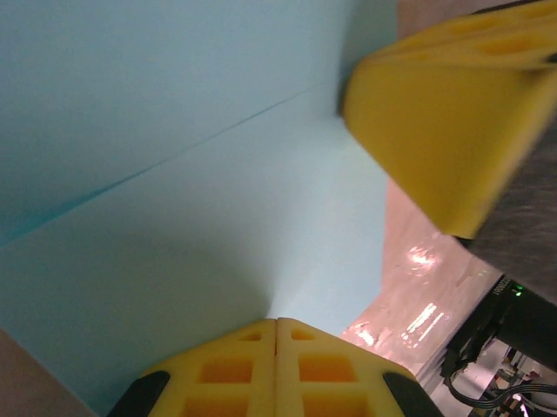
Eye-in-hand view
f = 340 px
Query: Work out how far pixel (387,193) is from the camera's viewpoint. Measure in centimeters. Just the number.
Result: 11.4
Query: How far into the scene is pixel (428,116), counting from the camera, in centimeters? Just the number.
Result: 6.2
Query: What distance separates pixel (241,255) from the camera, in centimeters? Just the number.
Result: 7.9
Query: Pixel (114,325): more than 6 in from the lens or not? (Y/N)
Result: N.
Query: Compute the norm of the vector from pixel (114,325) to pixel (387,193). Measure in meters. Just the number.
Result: 0.089
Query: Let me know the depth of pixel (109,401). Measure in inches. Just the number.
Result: 2.7
